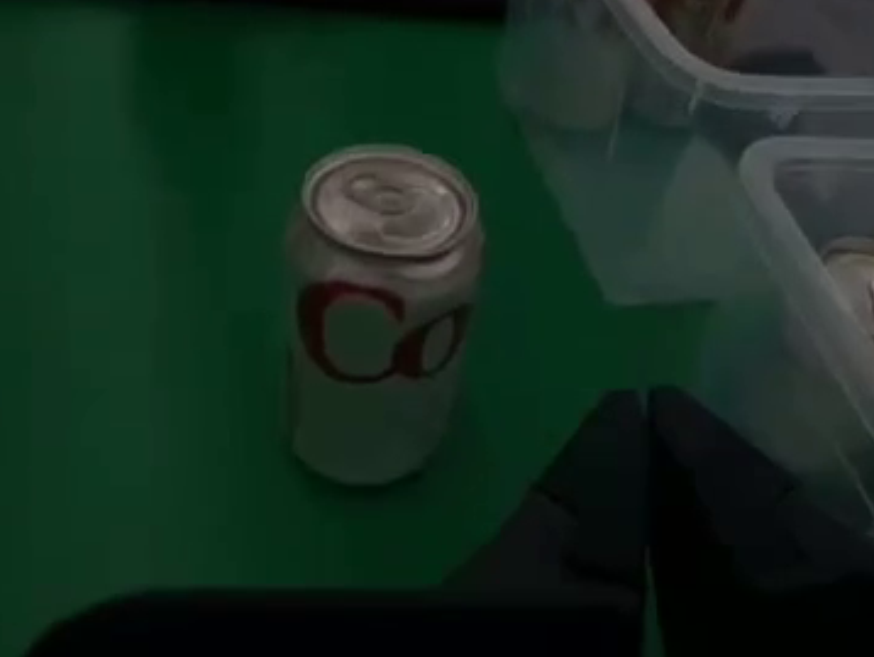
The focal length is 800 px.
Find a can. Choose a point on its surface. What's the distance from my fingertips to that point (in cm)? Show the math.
Where the fingertips would meet: pixel (620, 419), depth ≈ 10.9 cm
Can: pixel (384, 306), depth ≈ 24.5 cm
Ahead = object depth − fingertip depth = 24.5 − 10.9 = 13.6 cm
Right of the fingertips ≈ -5.9 cm
Down from the fingertips ≈ -1.1 cm
Distance = √(ahead² + right² + down²) = √(13.6² + (-5.9)² + (-1.1)²) = 14.9 cm
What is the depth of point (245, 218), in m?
0.40
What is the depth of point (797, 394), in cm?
26.6
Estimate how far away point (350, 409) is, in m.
0.28
